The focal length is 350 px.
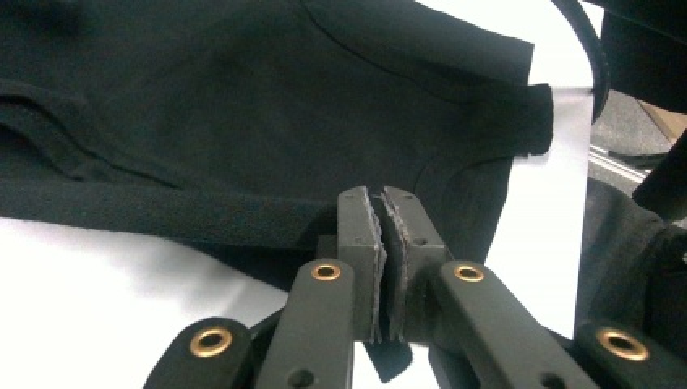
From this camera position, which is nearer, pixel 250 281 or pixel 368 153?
pixel 250 281

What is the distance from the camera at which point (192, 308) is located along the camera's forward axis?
150 mm

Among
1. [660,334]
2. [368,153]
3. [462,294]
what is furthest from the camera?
[660,334]

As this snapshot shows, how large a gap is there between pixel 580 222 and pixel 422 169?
9.9 cm

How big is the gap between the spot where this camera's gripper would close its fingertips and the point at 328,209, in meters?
0.034

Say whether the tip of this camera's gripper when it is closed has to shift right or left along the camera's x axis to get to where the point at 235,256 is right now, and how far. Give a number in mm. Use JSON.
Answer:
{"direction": "left", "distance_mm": 60}

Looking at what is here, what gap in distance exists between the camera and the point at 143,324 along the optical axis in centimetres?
14.3

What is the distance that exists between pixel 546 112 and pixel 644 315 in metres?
0.178

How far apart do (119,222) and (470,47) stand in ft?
0.925

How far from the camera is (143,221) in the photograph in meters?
0.145

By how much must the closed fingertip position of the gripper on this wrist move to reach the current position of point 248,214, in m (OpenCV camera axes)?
(-0.048, 0.001, 0.030)

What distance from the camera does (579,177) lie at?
227mm

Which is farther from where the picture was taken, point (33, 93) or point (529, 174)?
point (529, 174)

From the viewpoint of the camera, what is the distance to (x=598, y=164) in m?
1.159

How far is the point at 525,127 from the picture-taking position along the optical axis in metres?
0.224

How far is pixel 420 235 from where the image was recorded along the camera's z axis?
8.5 centimetres

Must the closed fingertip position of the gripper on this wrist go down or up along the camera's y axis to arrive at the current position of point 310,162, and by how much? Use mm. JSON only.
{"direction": "up", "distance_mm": 26}

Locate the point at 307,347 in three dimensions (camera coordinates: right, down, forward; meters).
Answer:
(-0.006, 0.023, 0.053)

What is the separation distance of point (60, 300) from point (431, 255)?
154 mm

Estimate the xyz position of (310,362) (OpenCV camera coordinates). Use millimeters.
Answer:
(-5, 24, 51)

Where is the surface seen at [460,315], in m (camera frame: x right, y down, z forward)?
(0.021, 0.021, 0.062)

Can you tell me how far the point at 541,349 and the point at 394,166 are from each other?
0.162m

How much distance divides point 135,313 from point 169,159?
81mm

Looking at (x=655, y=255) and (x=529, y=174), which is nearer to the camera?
(x=529, y=174)

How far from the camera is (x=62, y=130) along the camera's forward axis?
0.598 ft

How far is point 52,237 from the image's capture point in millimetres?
159

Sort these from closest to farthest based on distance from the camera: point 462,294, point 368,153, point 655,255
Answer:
1. point 462,294
2. point 368,153
3. point 655,255
